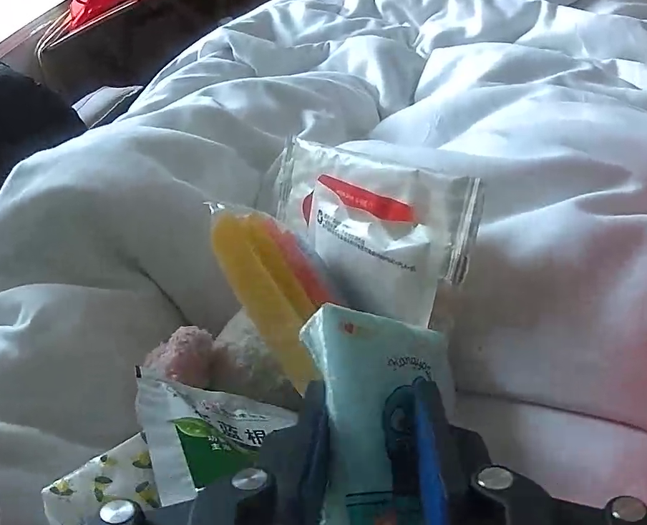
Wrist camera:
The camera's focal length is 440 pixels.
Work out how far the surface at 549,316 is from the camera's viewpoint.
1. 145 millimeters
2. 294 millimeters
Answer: 1.
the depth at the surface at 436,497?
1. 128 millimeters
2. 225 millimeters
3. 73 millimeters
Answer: 3.
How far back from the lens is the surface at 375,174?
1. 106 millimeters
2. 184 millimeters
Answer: 2.
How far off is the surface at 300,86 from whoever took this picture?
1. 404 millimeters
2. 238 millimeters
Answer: 1.
